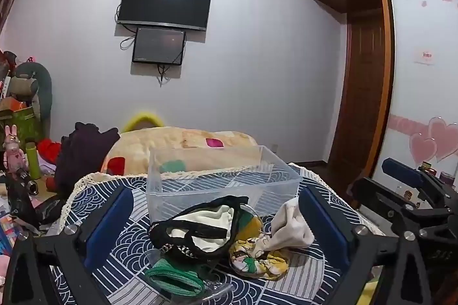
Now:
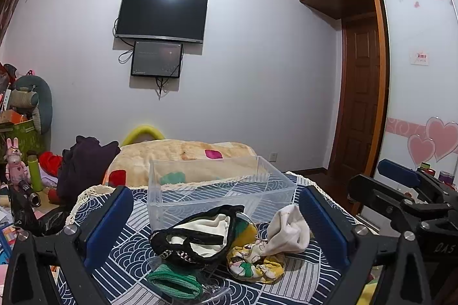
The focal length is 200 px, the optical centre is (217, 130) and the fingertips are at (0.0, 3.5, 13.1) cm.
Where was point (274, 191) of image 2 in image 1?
[277, 183]
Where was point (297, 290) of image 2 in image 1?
[301, 287]
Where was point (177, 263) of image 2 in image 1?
[178, 258]
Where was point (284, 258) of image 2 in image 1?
[288, 253]
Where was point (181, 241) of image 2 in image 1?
[182, 235]
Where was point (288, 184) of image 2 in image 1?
[293, 176]
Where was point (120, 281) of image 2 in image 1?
[117, 274]
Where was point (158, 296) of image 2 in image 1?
[156, 291]
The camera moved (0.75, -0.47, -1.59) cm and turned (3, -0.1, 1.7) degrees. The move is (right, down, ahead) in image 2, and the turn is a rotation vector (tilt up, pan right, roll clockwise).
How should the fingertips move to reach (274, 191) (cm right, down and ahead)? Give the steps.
In image 1: (277, 183)
Lens distortion: small
With the camera's turn undone = (277, 183) rotated by (-3, 0.1, -1.7) degrees = (280, 193)
Parallax in x = 280 − 274 = 6 px, too small to triangulate
Depth by eye ≈ 31.6 cm
Right of the camera ≈ 9.6 cm
Down from the camera ≈ 10.2 cm
Offset = (right, down, depth) − fingertips = (9.6, 10.2, 31.6) − (0.0, 3.5, 13.1) = (9.6, 6.7, 18.5) cm
Between the fingers? no
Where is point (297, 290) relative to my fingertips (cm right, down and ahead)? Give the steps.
In image 1: (301, 287)
Lens distortion: too large to triangulate
Depth by eye ≈ 18.4 cm
Right of the camera ≈ 10.6 cm
Down from the camera ≈ 21.1 cm
Offset = (right, down, depth) − fingertips = (10.6, 21.1, 18.4) − (0.0, 3.5, 13.1) = (10.6, 17.6, 5.3) cm
Between the fingers? no
